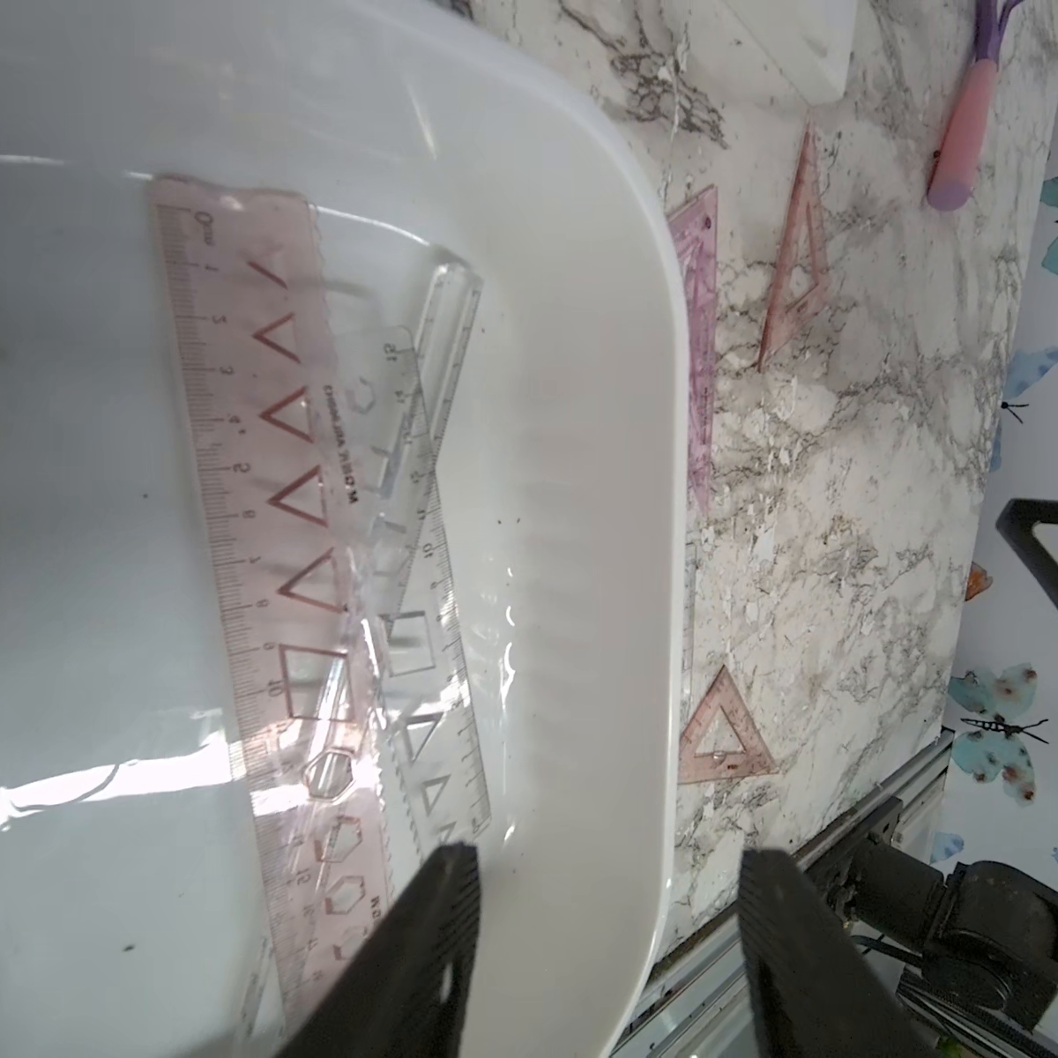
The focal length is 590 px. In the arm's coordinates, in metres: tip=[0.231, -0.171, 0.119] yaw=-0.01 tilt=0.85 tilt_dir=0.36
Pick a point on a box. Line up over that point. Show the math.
Box: at (659, 512)
Spot straight below the gripper: (342, 688)
Offset right in the picture ≈ 0.067 m
Offset up in the picture ≈ 0.044 m
Picture right, in the arm's axes = (cos(yaw), sin(yaw)) = (cos(-0.01), sin(-0.01)) = (1.000, -0.010)
Picture up, in the arm's axes = (-sin(yaw), cos(yaw)) = (0.010, 1.000)
Move = offset right × picture right + offset up × picture up = 0.067 × (1.000, -0.010) + 0.044 × (0.010, 1.000) = (0.067, 0.043) m
Target = tip + move = (0.231, -0.171) + (0.067, 0.043) = (0.298, -0.128) m
Length of the move = √(0.067² + 0.043²) = 0.080 m
Lined up already (within 0.02 m)? 0.080 ≥ 0.02, so no
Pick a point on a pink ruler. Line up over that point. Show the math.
Pink ruler: at (265, 512)
Spot straight below the gripper: (342, 688)
Offset right in the picture ≈ -0.014 m
Offset up in the picture ≈ 0.048 m
Picture right, in the arm's axes = (cos(yaw), sin(yaw)) = (cos(-0.01), sin(-0.01)) = (1.000, -0.010)
Picture up, in the arm's axes = (-sin(yaw), cos(yaw)) = (0.010, 1.000)
Move = offset right × picture right + offset up × picture up = -0.014 × (1.000, -0.010) + 0.048 × (0.010, 1.000) = (-0.014, 0.048) m
Target = tip + move = (0.231, -0.171) + (-0.014, 0.048) = (0.217, -0.123) m
Length of the move = √((-0.014)² + 0.048²) = 0.050 m
Lined up already (within 0.02 m)? 0.050 ≥ 0.02, so no
